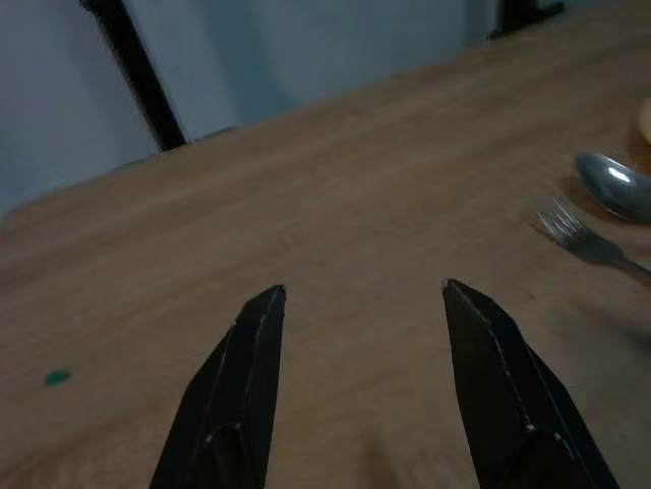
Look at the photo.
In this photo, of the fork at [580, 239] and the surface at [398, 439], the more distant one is the fork at [580, 239].
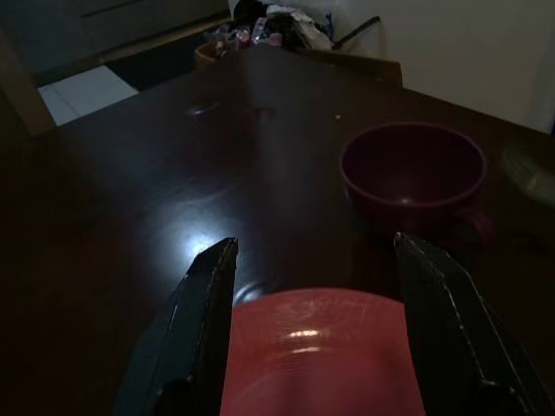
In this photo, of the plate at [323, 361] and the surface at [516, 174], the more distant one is the surface at [516, 174].
